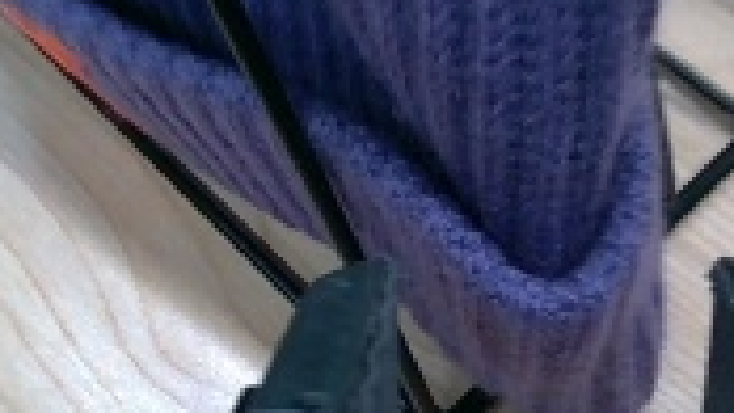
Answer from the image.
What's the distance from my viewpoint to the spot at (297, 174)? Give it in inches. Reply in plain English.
From the viewpoint of this photo, the spot at (297, 174) is 4.6 in away.
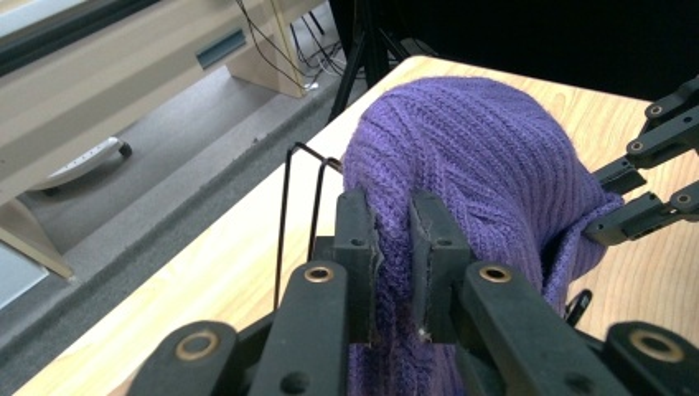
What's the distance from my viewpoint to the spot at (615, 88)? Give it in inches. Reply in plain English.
From the viewpoint of this photo, the spot at (615, 88) is 46.7 in away.
